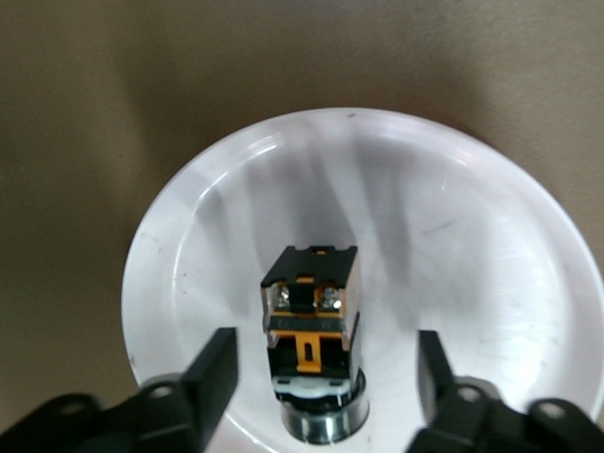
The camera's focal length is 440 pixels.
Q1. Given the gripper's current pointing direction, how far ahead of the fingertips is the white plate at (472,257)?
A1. Approximately 0.5 centimeters.

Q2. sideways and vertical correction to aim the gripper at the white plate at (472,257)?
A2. 5.4 centimeters right; 3.5 centimeters up.

